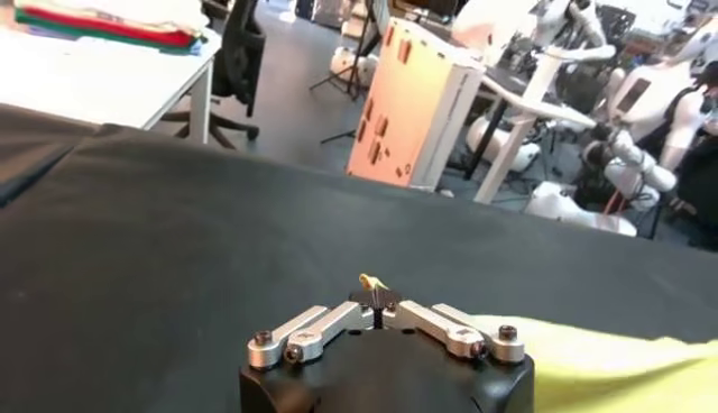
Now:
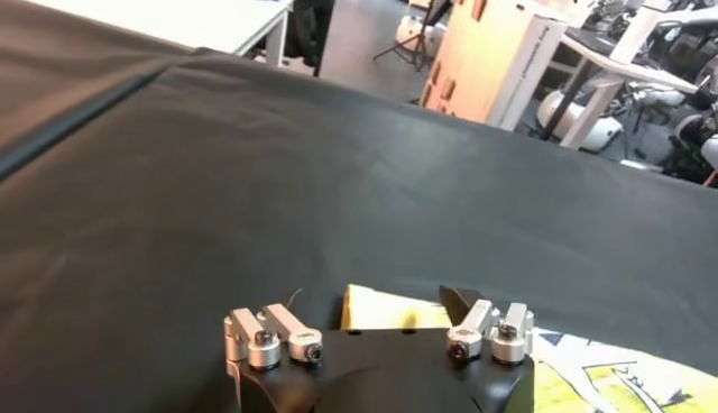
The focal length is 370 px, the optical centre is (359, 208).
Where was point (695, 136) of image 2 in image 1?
[598, 161]
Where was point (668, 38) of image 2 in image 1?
[569, 71]
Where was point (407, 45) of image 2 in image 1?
[342, 75]
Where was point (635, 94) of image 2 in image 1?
[548, 123]
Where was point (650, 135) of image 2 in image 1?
[563, 154]
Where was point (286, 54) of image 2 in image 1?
[217, 93]
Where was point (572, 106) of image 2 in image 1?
[497, 131]
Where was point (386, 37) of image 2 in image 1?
[321, 68]
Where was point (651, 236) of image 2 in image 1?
[567, 297]
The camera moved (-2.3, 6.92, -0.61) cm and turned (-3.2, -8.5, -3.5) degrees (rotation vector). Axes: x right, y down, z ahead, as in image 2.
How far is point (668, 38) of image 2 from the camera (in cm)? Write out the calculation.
Same point in image 1: (569, 71)
Lens distortion: small
Without the rotation = (569, 71) rotated by (3.2, 8.5, 3.5) degrees = (665, 47)
Disparity in y = 47 - 38 = 9 px, too small to triangulate
Estimated depth ≈ 257.9 cm
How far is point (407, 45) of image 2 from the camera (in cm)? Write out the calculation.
Same point in image 1: (342, 75)
Lens distortion: small
Without the rotation = (342, 75) rotated by (3.2, 8.5, 3.5) degrees = (406, 51)
Disparity in y = 51 - 45 = 6 px, too small to triangulate
Estimated depth ≈ 341.8 cm
